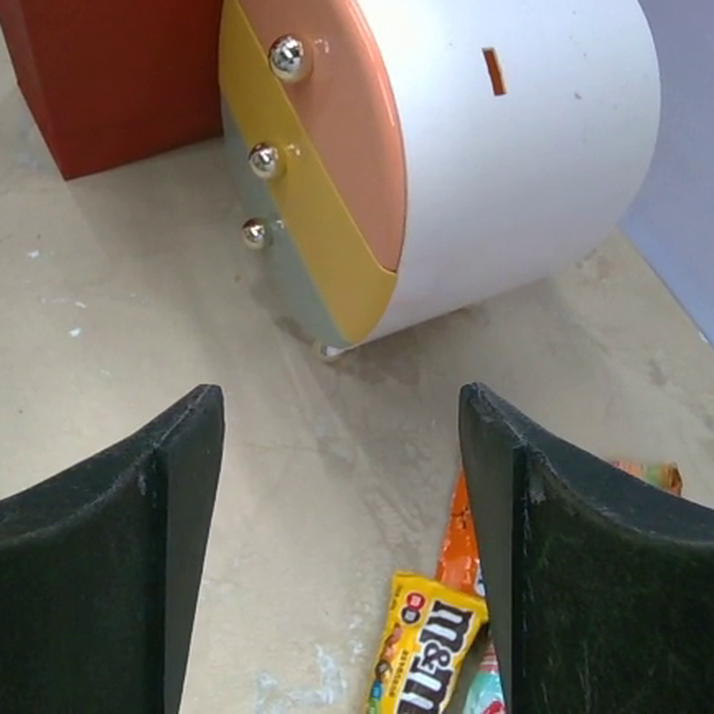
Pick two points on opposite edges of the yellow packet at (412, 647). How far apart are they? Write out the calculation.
Actual size ≈ 4.8 cm
Opposite edges: (383, 642), (464, 658)
Size in pixels = √((464 − 383)² + (658 − 642)²) = 83 px
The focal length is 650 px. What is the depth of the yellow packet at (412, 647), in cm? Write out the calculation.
Distance = focal length × actual size ÷ size in pixels = 650 × 4.8 ÷ 83 = 37.6 cm
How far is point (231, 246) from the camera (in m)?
0.506
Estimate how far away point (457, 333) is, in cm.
51.3
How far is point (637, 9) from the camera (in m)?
0.334
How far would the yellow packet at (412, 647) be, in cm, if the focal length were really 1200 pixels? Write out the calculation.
Distance = focal length × actual size ÷ size in pixels = 1200 × 4.8 ÷ 83 = 69.4 cm
